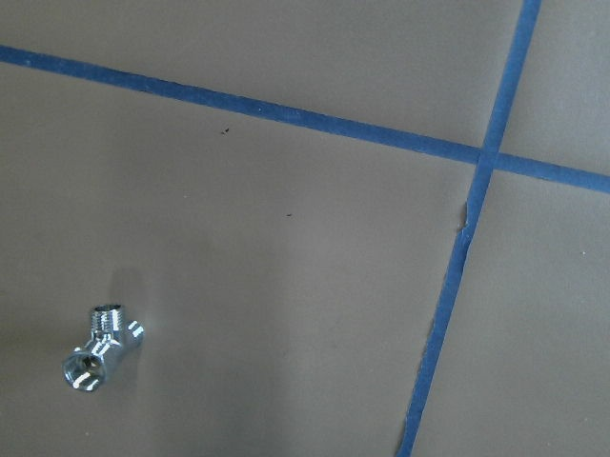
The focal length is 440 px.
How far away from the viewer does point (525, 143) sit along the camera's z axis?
26.3 centimetres

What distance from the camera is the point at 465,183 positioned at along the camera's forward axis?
0.268m

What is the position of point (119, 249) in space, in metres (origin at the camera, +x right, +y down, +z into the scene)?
(-0.121, 0.015, 0.285)

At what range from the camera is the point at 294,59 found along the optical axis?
26.2cm

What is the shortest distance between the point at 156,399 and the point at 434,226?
218mm

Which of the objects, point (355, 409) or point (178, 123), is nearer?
point (178, 123)

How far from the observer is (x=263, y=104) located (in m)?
0.266

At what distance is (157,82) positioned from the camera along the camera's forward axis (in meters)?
0.267

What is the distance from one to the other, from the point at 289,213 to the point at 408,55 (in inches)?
4.62

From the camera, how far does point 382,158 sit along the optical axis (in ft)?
0.879

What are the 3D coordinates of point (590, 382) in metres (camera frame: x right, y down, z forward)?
(0.184, 0.101, 0.284)

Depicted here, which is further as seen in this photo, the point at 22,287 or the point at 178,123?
the point at 22,287

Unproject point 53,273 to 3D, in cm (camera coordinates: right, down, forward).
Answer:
(-16.6, 3.1, 29.0)

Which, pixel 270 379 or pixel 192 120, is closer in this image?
pixel 192 120

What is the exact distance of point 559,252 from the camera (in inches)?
10.70

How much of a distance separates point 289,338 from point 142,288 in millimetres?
102

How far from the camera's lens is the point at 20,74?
27.1 cm

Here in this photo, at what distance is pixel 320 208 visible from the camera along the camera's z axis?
275 millimetres

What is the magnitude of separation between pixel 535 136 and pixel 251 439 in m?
0.267

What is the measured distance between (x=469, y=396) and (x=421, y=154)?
0.161 metres

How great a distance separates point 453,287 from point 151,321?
19.7 cm
